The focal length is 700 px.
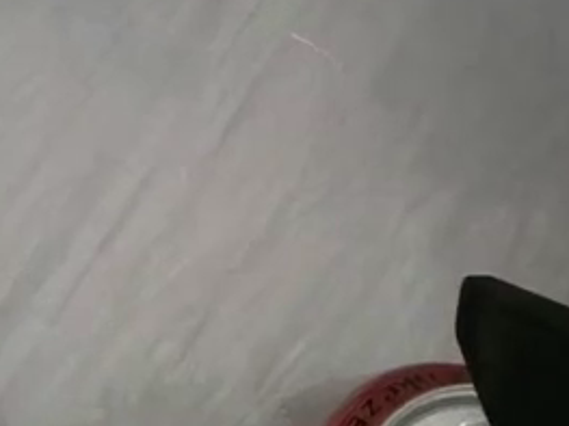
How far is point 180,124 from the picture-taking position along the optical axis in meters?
0.30

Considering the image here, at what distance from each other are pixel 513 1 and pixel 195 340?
21.1cm

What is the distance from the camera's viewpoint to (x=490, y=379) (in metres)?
0.11

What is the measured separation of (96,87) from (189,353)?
121 mm

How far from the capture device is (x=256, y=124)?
1.000 feet

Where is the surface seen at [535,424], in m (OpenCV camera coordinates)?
(0.031, 0.027, 0.098)

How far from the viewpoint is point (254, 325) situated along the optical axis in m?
0.28

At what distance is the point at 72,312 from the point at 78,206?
0.04 m

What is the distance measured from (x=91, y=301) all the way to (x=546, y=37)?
231 millimetres

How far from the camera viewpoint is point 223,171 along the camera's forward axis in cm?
29.7

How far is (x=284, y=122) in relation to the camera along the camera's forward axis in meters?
0.31

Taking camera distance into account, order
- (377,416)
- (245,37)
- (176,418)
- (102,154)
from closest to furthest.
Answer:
(377,416) < (176,418) < (102,154) < (245,37)

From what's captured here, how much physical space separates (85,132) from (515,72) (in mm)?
190

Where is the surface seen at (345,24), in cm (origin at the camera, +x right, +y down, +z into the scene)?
(2.6, -8.5, 32.5)

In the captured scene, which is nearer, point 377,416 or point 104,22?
point 377,416

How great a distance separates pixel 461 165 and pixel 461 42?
5.9cm

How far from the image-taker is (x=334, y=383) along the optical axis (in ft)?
0.92

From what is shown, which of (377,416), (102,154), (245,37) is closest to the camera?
(377,416)

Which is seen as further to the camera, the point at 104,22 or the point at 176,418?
the point at 104,22

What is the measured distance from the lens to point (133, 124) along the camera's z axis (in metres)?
0.30

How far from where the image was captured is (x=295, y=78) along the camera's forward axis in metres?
0.31

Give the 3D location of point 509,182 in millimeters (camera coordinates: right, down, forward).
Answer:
(90, -13, 315)

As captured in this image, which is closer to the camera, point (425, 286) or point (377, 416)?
point (377, 416)
